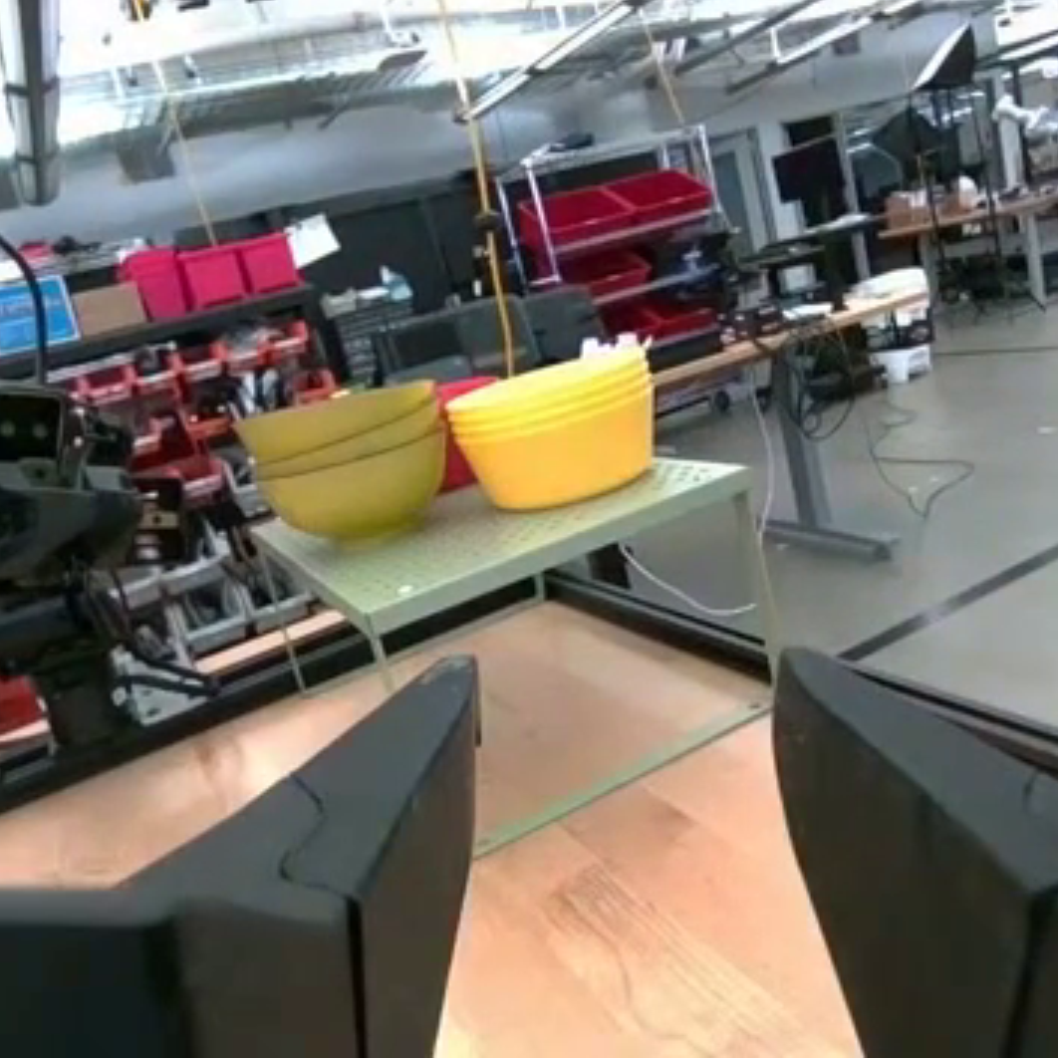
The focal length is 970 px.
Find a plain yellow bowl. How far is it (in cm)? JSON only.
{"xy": [357, 500], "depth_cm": 52.7}
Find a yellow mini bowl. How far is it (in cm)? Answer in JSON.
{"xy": [410, 428], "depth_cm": 52.6}
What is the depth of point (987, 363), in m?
5.031
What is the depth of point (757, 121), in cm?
503.2
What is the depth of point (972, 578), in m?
2.697
